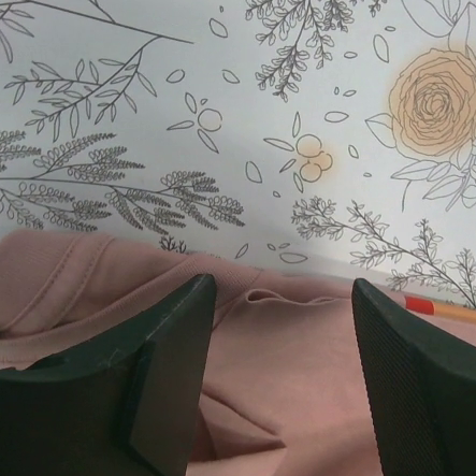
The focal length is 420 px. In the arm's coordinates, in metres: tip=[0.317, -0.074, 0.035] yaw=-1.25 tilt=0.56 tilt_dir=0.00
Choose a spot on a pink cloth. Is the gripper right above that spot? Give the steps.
Pink cloth: at (286, 419)
Going straight down, the gripper lands at: (270, 264)
Gap right in the picture ≈ 0.005 m
Gap up in the picture ≈ -0.076 m
Picture right, in the arm's axes = (cos(yaw), sin(yaw)) = (cos(-1.25), sin(-1.25)) = (0.315, -0.949)
Picture up, in the arm's axes = (-sin(yaw), cos(yaw)) = (0.949, 0.315)
Move = gap right × picture right + gap up × picture up = 0.005 × (0.315, -0.949) + (-0.076) × (0.949, 0.315) = (-0.071, -0.029) m
Goal = tip + move = (0.317, -0.074) + (-0.071, -0.029) = (0.246, -0.103) m
Length of the move = √((-0.071)² + (-0.029)²) = 0.077 m
Lined up (within 0.02 m)? 0.077 ≥ 0.02, so no
